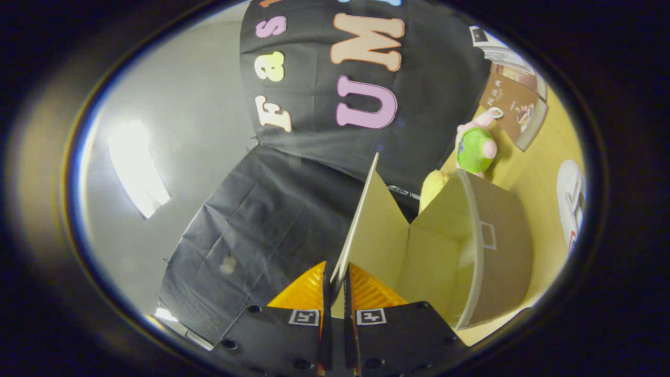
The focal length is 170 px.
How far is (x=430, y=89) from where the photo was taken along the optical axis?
49.6 centimetres

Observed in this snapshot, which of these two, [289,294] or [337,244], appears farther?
[337,244]

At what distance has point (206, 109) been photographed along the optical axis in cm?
77.7

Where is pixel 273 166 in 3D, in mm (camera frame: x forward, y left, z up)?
(1098, 440, 224)

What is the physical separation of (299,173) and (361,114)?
1.867 ft

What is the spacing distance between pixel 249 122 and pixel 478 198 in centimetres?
146.6

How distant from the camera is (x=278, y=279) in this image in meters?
0.706

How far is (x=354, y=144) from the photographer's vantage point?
90.4cm

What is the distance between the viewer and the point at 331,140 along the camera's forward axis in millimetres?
947

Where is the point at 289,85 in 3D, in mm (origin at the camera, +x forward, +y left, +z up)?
(731, 265, 686)

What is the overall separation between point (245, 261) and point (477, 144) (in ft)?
3.486

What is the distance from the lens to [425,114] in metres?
0.605

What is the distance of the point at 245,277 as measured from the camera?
690 mm

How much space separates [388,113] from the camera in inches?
26.82

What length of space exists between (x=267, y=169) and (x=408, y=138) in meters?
0.894

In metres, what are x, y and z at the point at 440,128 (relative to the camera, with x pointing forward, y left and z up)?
(0.615, -0.459, 0.340)

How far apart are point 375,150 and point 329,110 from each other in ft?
1.136

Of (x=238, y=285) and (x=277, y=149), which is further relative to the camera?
(x=277, y=149)

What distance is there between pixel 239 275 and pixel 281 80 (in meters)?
1.225

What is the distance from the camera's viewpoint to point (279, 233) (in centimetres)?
84.6

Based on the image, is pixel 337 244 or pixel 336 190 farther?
pixel 336 190

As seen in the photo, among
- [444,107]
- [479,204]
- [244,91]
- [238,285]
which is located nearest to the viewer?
[479,204]

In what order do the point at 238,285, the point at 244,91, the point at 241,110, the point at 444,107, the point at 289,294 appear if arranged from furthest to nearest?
the point at 241,110 > the point at 244,91 > the point at 238,285 > the point at 444,107 > the point at 289,294
